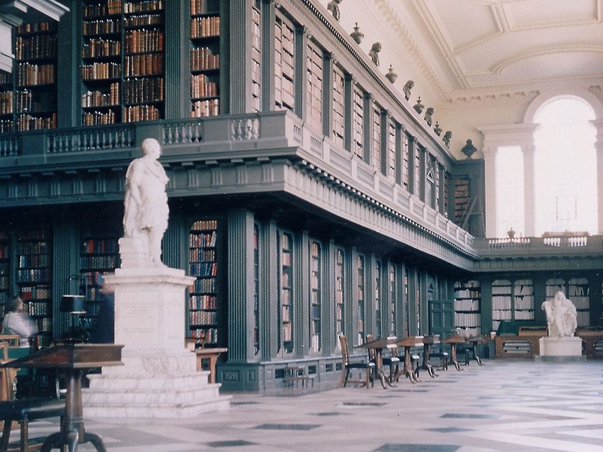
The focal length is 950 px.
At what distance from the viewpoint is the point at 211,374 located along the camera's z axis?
11.7 metres

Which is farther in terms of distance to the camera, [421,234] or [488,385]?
[421,234]

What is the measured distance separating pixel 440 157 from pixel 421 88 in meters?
2.43

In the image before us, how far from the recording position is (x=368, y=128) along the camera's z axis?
59.8 ft

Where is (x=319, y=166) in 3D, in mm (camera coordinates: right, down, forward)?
(242, -785, 12553)

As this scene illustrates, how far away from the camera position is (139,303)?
9.10 metres

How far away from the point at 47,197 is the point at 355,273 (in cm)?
665

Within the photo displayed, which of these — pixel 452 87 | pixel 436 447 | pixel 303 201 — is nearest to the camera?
pixel 436 447

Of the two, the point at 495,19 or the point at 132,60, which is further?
the point at 495,19

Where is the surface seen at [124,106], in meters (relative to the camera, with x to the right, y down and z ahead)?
(-2.46, -1.66, 13.20)

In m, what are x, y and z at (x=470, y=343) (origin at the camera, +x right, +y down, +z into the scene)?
(4.35, 3.03, 24.39)

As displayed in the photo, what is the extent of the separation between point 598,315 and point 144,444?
21.6 metres

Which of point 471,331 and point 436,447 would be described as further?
point 471,331

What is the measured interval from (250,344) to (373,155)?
703 cm

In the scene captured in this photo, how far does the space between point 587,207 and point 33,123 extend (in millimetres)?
19532

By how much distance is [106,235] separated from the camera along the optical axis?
44.2ft

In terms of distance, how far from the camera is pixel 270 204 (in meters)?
13.0

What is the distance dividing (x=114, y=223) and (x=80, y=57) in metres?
2.41

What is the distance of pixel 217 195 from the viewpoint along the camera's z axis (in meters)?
12.2

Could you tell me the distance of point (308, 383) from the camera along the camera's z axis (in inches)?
565

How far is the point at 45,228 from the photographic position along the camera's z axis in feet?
45.0

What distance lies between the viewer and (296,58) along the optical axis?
14446 mm

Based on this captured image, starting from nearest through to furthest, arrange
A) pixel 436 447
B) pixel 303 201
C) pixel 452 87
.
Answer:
pixel 436 447, pixel 303 201, pixel 452 87
